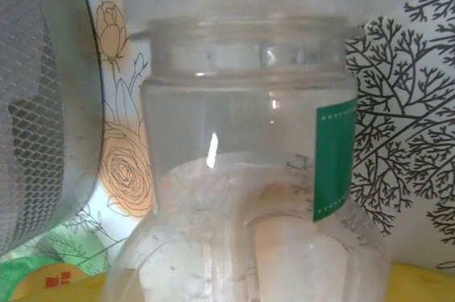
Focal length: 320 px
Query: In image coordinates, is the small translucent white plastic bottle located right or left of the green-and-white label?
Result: left
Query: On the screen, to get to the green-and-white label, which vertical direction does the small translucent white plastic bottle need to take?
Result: up
